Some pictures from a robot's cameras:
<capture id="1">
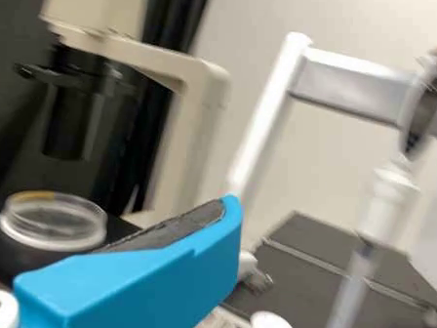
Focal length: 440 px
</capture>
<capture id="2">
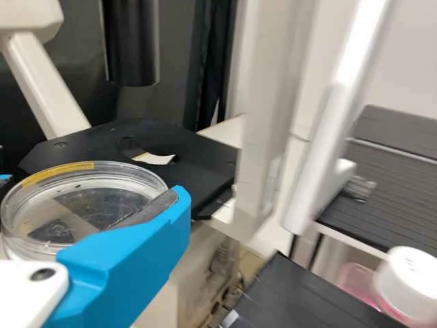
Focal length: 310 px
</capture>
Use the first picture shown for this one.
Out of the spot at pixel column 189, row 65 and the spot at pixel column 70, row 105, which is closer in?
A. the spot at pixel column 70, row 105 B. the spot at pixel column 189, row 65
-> B
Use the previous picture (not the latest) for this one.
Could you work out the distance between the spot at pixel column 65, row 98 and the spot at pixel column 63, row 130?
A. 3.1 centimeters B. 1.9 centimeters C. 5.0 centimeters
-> A
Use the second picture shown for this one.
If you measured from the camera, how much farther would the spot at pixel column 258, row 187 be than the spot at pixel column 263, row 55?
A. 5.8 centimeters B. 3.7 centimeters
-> B
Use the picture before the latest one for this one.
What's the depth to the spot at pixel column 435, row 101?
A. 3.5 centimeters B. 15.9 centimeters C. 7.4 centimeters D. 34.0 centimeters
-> D
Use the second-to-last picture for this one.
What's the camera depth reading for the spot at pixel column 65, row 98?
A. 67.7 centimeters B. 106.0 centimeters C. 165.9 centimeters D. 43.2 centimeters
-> D
